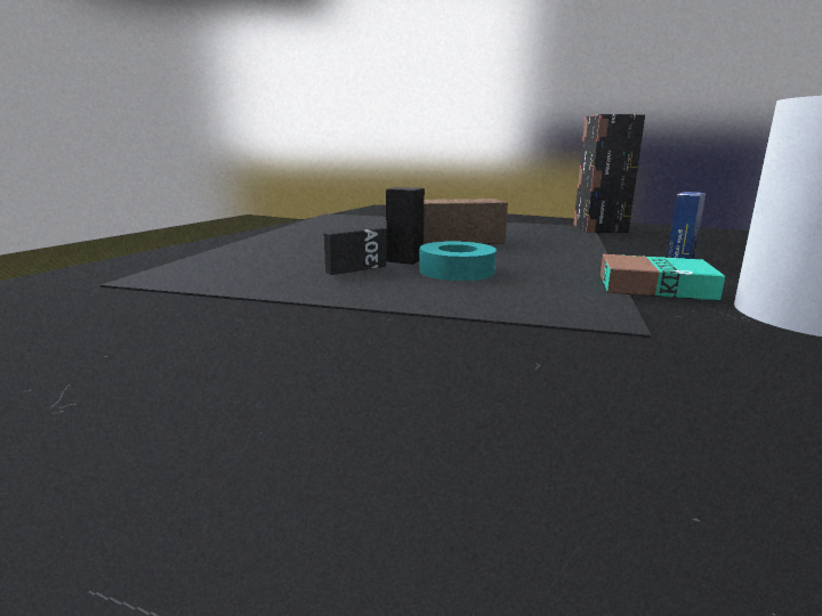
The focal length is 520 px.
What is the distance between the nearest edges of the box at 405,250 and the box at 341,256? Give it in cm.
1.1 centimetres.
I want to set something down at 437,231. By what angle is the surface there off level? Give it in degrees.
90°.
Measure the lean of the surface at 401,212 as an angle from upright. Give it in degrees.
0°.
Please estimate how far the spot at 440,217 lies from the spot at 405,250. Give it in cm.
9.2 centimetres.
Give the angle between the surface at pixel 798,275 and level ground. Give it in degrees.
90°.
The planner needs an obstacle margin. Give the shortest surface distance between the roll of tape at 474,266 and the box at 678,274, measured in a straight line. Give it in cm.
8.3 centimetres.
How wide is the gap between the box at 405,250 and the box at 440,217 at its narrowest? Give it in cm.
4.6 centimetres.
